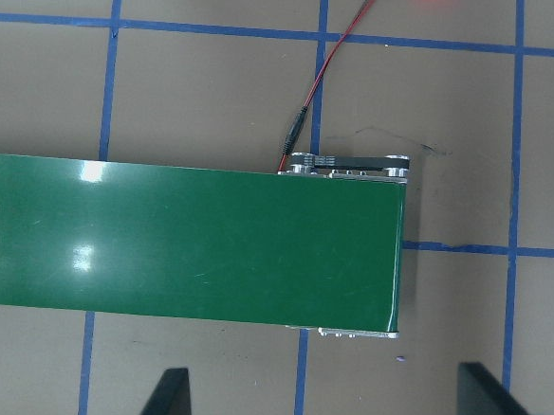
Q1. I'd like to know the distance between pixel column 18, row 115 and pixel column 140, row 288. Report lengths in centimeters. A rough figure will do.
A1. Roughly 26 centimeters

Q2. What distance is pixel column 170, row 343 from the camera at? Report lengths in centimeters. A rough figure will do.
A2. Roughly 50 centimeters

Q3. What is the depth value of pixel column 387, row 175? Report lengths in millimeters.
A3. Roughly 447 millimeters

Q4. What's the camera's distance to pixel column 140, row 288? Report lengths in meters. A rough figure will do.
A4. Roughly 0.44 meters

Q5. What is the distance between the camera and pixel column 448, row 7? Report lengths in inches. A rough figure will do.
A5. Roughly 20 inches

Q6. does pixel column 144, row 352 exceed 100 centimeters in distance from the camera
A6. No

